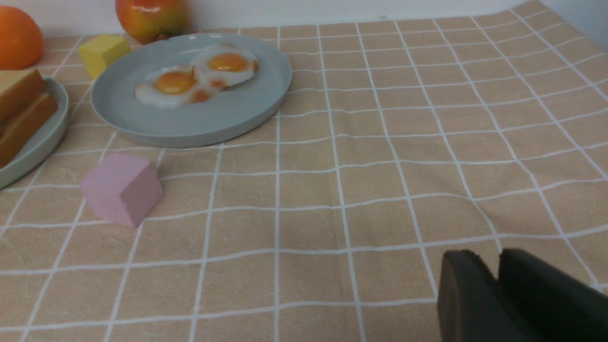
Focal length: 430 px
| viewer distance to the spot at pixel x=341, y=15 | 54.3 centimetres |
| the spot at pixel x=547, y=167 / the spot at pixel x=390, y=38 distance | 25.3 centimetres |
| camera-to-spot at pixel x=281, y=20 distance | 54.3 centimetres |
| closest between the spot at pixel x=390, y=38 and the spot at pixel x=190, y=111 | the spot at pixel x=190, y=111 |
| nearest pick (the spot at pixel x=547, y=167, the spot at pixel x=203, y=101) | the spot at pixel x=547, y=167 |
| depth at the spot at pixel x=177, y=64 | 45.6 centimetres |
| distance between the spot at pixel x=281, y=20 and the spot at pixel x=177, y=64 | 15.6 centimetres |
